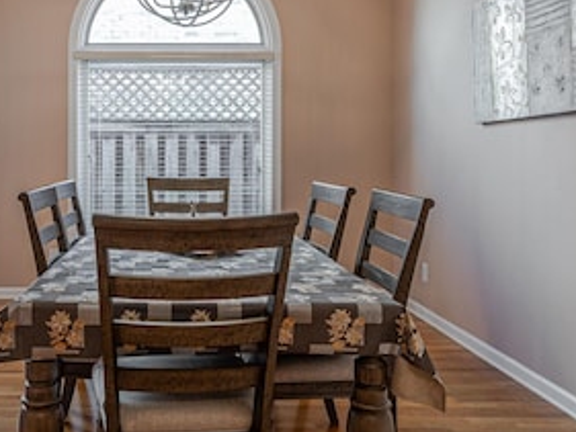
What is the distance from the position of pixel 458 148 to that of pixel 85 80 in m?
2.61

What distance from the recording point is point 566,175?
3.22 m

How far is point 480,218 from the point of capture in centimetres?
407

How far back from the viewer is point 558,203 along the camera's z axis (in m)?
3.29

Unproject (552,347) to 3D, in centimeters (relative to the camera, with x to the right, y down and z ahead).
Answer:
(109, 55, 333)

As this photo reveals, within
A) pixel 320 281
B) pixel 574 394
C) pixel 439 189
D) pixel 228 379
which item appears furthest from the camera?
pixel 439 189

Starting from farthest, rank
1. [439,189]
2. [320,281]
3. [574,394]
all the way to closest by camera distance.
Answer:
[439,189] → [574,394] → [320,281]

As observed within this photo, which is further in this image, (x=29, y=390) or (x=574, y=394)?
(x=574, y=394)

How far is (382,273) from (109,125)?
3339mm

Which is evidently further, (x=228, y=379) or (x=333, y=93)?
(x=333, y=93)

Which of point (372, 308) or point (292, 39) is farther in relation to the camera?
point (292, 39)

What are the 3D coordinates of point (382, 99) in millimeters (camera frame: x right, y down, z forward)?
(652, -838, 5483)

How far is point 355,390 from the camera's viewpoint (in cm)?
188

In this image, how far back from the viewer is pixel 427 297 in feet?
15.9

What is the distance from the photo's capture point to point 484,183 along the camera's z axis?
4.03 meters

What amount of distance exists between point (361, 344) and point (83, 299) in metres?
0.68

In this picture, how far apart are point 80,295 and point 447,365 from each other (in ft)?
8.18

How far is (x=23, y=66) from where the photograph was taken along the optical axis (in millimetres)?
5075

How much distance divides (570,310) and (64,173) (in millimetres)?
3416

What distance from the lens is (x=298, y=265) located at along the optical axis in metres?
2.39

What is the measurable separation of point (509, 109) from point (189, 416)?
255cm

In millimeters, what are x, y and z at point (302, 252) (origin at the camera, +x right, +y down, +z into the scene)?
(42, 130, 2640)

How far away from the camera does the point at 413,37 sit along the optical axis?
5.09m
